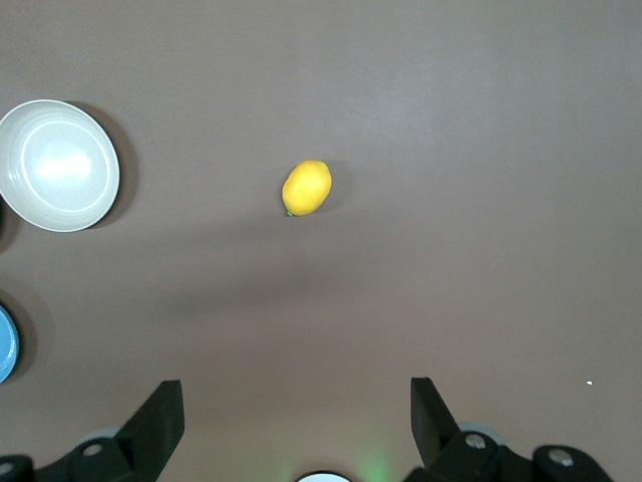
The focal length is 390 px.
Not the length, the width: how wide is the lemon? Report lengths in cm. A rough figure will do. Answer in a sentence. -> The lemon has a width of 8 centimetres.
